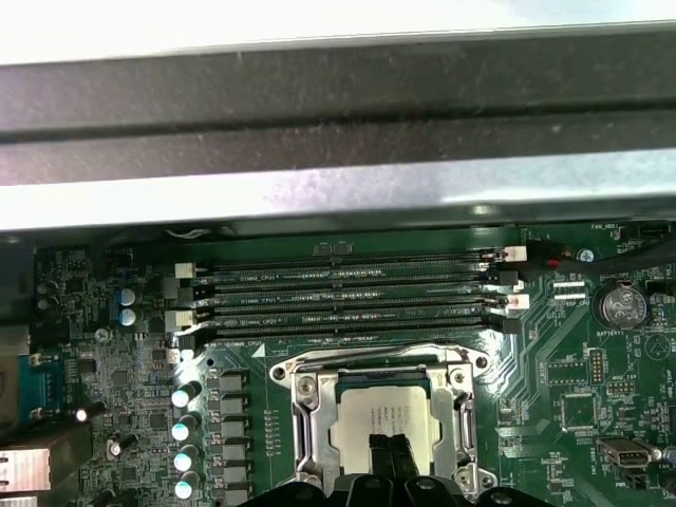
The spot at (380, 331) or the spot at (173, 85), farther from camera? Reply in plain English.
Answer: Farther: the spot at (380, 331)
